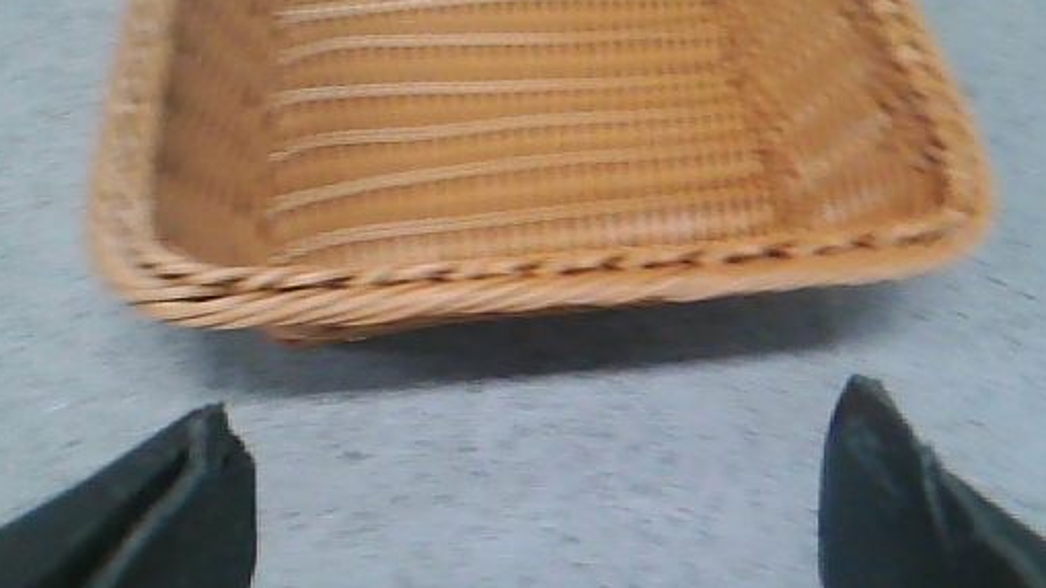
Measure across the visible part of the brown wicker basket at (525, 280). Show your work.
Physical size: about 24.1 cm
Edge pixels: (114, 79), (950, 79)
Size in pixels = 950 - 114 = 836 px
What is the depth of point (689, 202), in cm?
33.9
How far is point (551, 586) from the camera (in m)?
0.27
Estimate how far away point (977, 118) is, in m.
0.39
